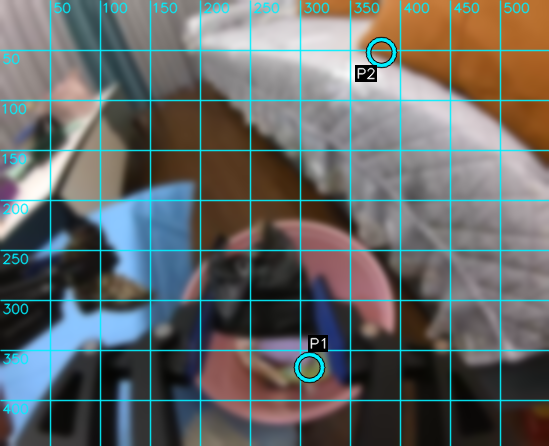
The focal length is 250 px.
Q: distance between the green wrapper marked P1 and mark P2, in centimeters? 52.7
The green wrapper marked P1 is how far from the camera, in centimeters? 36.3
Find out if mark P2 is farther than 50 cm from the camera No
